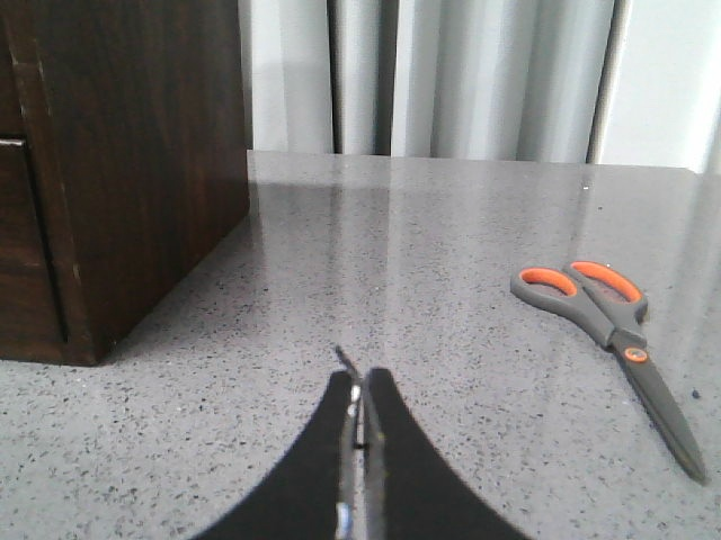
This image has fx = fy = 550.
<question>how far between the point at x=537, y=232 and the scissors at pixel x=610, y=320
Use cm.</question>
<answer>16.8cm</answer>
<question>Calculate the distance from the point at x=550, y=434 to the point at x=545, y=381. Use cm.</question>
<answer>4.0cm</answer>
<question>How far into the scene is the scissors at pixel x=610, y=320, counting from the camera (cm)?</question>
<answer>32.2cm</answer>
